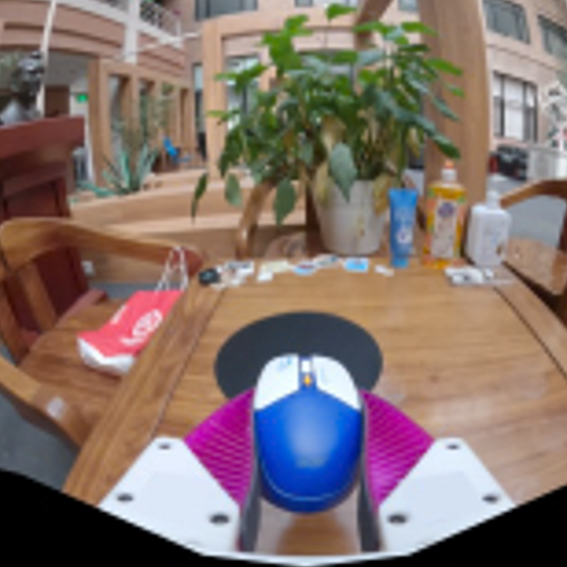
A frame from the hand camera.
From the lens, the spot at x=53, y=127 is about 41.1in away.
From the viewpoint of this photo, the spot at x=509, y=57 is 168.4in away.
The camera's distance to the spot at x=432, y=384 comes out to 13.3in.
